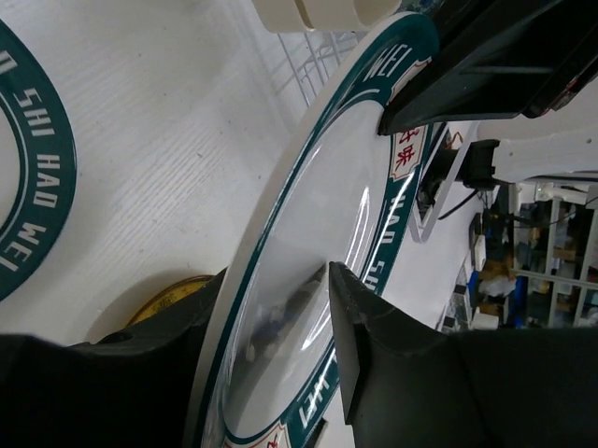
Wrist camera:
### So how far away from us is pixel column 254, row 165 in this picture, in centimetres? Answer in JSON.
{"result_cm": 35.0}

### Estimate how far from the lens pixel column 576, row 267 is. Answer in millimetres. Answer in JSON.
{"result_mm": 3304}

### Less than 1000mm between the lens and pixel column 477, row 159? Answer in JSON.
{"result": true}

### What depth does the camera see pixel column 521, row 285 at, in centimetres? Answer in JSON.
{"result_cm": 362.3}

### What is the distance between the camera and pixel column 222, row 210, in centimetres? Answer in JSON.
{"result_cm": 32.8}

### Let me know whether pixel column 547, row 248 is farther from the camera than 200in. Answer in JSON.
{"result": false}

